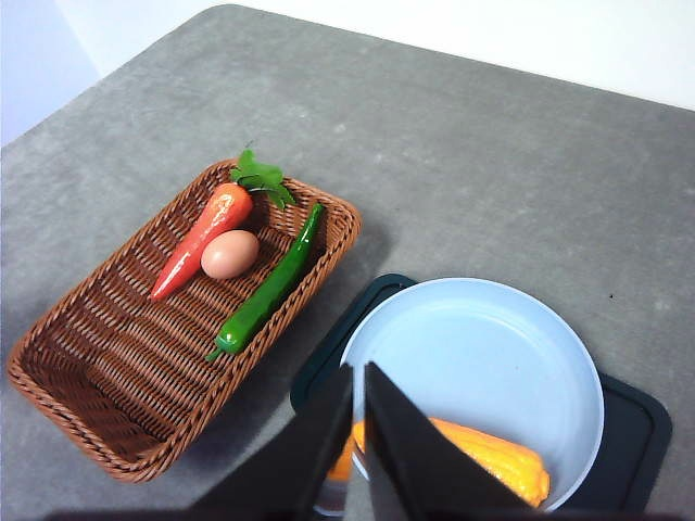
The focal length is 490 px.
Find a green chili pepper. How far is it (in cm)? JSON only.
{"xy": [240, 328], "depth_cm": 41.9}
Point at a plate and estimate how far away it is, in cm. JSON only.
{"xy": [483, 357], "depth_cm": 41.8}
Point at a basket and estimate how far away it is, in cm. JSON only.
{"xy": [112, 364], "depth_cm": 45.9}
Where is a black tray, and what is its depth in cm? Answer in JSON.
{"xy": [619, 483], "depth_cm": 35.1}
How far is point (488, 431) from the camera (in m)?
0.38
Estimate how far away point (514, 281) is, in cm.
47.0
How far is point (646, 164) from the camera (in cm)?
53.8
